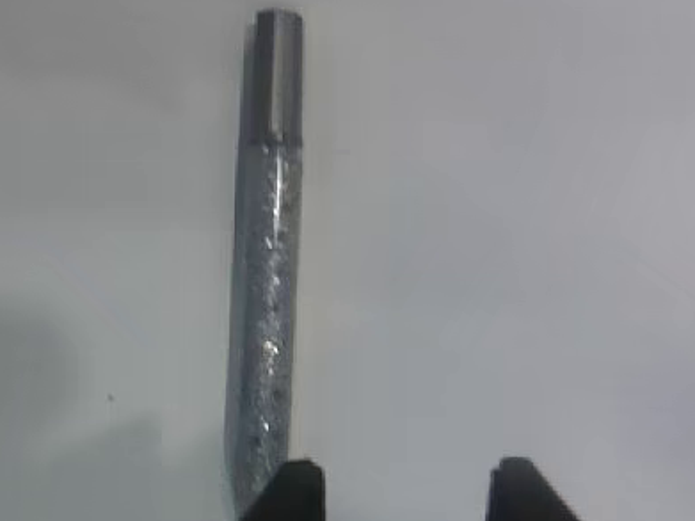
Along the camera's viewing axis, the spot at [262, 194] is 22 cm out.
A string stretched from the spot at [596, 205] to the spot at [127, 397] would measure 13 cm.
The estimated distance from the spot at [151, 399] to the spot at [619, 297] is 12 cm.
The photo places the spot at [596, 205] at a depth of 22 cm.
Looking through the camera, the spot at [151, 399] is about 23 cm away.
